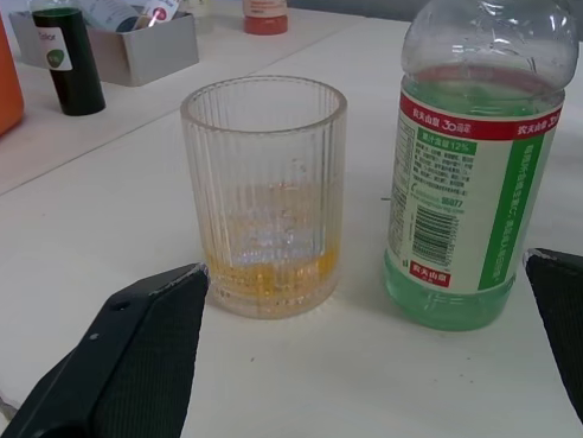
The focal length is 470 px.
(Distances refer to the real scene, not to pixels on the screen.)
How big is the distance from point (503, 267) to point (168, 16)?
45.5 cm

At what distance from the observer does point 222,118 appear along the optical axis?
0.723 feet

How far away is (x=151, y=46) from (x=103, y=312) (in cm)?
47.7

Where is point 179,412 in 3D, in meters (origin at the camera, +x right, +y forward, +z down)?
(-0.019, 0.081, 0.033)

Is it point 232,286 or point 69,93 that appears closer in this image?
point 232,286

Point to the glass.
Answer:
[263,194]

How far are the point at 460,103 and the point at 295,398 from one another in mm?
128

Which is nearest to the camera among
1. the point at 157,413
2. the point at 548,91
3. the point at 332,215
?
the point at 157,413

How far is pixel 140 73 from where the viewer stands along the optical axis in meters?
0.494

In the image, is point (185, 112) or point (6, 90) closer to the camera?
point (185, 112)

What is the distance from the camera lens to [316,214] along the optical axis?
0.664ft

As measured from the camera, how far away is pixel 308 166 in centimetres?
18.7

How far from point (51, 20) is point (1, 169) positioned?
0.130m

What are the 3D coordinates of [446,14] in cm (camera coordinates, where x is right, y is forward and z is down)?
(5.5, 16.4, -7.3)

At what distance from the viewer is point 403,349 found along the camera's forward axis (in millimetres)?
200

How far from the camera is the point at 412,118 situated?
0.588ft

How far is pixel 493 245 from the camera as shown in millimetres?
187

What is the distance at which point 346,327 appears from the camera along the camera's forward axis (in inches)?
8.43
